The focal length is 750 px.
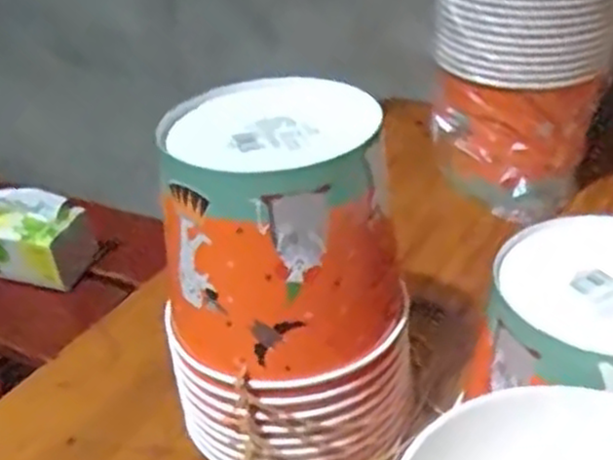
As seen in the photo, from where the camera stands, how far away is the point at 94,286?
1089 mm

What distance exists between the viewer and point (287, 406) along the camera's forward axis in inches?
17.79

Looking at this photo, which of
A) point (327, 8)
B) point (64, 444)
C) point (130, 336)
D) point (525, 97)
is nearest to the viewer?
point (64, 444)

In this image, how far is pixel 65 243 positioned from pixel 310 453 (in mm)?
653

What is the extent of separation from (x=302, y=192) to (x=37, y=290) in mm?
796

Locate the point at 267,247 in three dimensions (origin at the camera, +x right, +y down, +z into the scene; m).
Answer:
(-0.021, 0.010, 0.405)

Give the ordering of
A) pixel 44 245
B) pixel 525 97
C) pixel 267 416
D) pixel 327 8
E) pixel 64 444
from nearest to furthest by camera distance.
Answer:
pixel 267 416 < pixel 64 444 < pixel 525 97 < pixel 44 245 < pixel 327 8

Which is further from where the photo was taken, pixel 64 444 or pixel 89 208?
pixel 89 208

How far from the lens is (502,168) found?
0.74m

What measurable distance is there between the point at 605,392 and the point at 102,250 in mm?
823

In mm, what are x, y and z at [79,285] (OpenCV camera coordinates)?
(-330, 80, 1077)

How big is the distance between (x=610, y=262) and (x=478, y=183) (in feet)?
1.02

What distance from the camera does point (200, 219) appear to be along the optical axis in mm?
410

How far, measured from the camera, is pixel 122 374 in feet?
1.97

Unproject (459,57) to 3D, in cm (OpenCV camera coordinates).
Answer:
(14.0, -15.7, 70.5)

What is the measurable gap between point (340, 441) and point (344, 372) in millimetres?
54

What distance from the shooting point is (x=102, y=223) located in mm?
1043

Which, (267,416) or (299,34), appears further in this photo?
(299,34)

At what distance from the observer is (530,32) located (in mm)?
667

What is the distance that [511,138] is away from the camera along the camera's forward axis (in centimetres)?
72.2

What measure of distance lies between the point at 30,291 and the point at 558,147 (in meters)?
0.76

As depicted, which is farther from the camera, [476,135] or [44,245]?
[44,245]

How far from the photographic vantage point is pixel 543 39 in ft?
2.20
